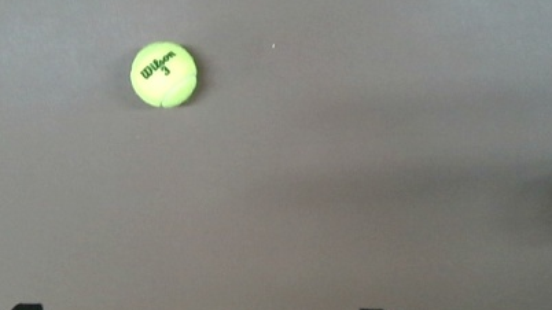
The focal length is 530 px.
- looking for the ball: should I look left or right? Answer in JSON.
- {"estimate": "left"}
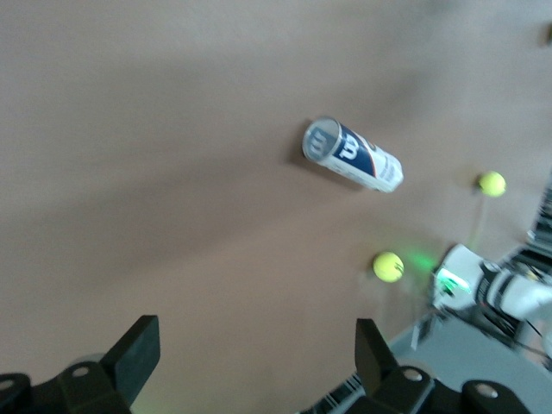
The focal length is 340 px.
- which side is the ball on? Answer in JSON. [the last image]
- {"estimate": "right"}
